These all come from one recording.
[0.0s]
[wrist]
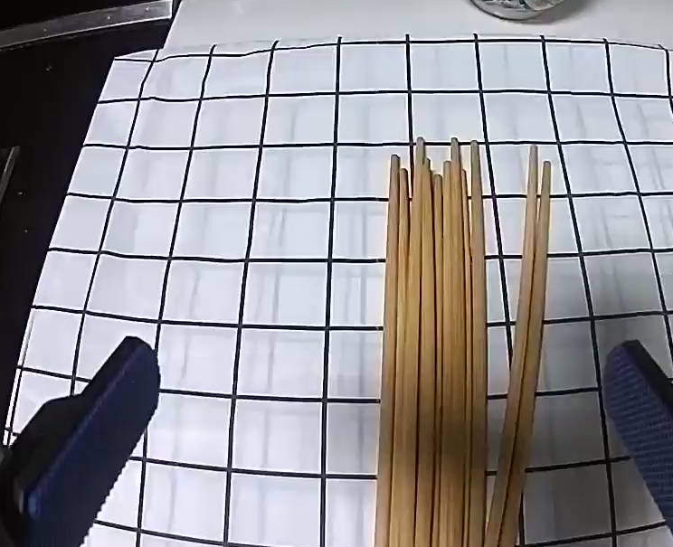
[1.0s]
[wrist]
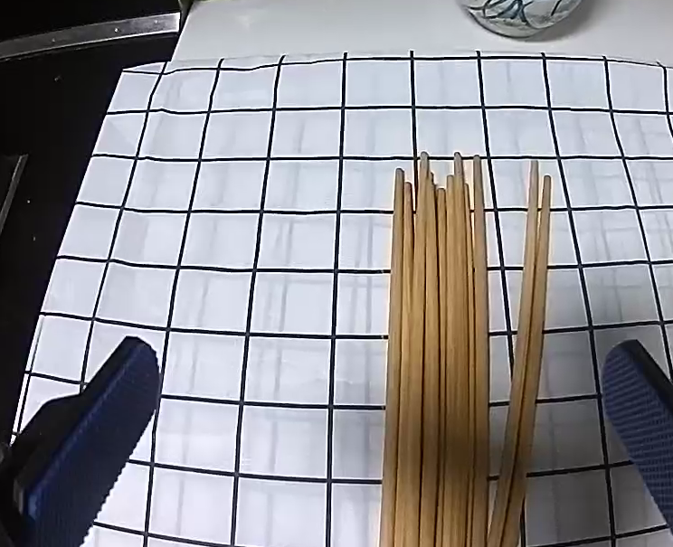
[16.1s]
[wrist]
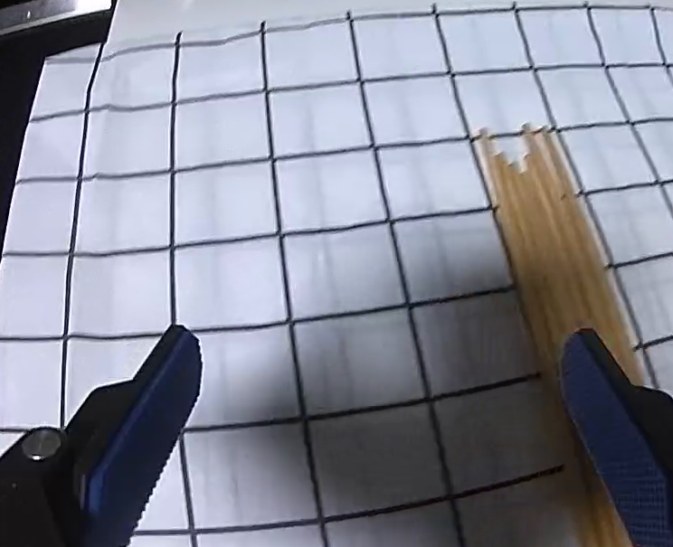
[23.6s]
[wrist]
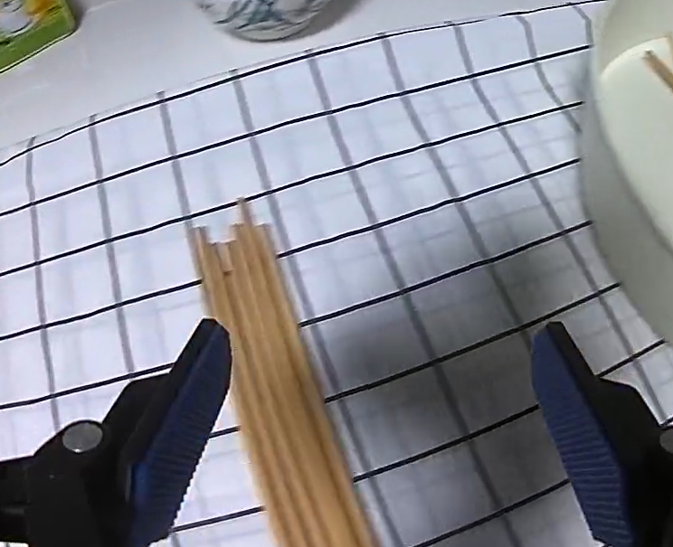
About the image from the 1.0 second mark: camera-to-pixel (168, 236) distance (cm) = 33.7
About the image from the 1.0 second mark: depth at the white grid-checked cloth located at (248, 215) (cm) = 33.9
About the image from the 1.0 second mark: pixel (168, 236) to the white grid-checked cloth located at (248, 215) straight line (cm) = 5.3
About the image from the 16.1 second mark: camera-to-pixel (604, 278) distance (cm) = 22.4
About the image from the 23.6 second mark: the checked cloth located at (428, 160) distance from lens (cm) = 30.7
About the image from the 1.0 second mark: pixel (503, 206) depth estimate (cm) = 32.5
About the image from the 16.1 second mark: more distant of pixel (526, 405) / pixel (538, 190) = pixel (538, 190)
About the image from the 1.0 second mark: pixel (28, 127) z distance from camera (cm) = 40.2
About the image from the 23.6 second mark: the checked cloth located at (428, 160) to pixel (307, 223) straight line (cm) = 7.9
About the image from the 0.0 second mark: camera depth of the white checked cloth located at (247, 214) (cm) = 32.8
